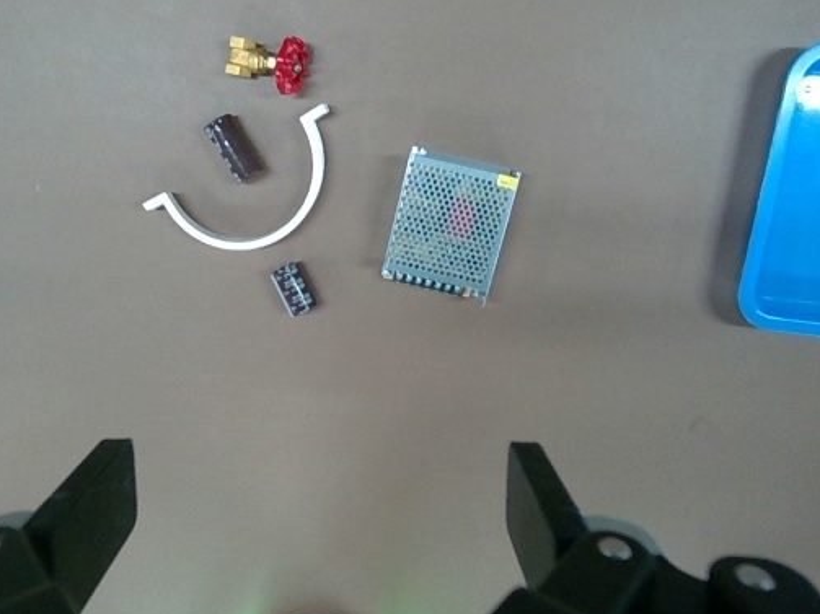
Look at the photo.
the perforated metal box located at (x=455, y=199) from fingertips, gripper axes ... right by 10 centimeters, then up by 6 centimeters, then forward by 42 centimeters
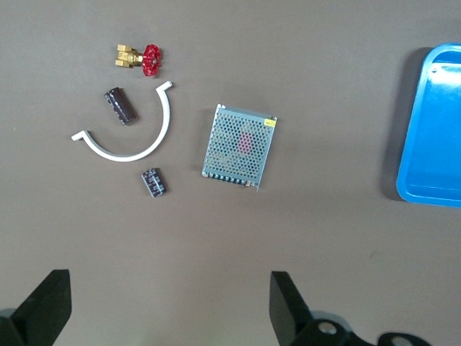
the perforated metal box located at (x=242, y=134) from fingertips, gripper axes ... right by 9 centimeters, then up by 7 centimeters, then forward by 41 centimeters
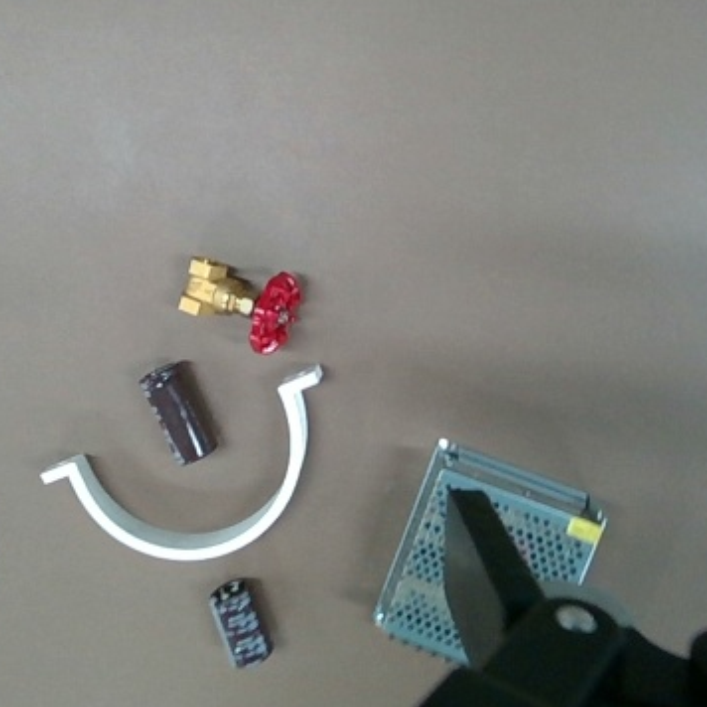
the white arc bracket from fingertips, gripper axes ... left by 5 centimeters, then down by 17 centimeters, then forward by 33 centimeters
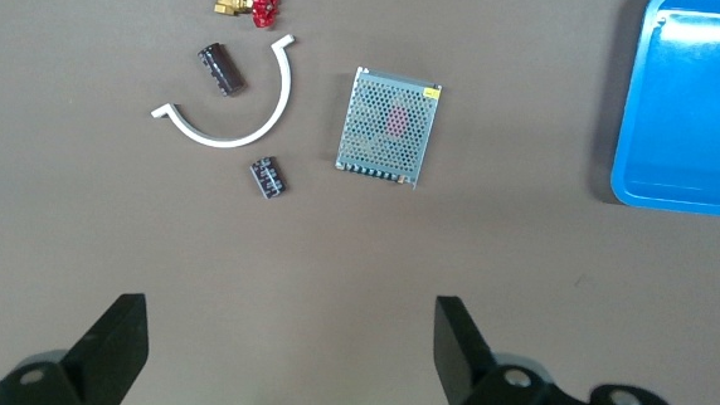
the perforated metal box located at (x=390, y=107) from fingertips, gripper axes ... right by 9 centimeters, then up by 6 centimeters, then forward by 42 centimeters
